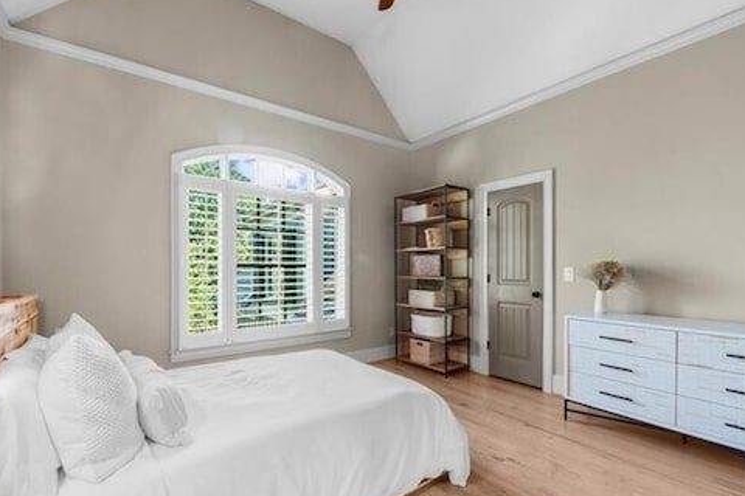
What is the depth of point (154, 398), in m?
1.451
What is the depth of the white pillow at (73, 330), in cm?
199.5
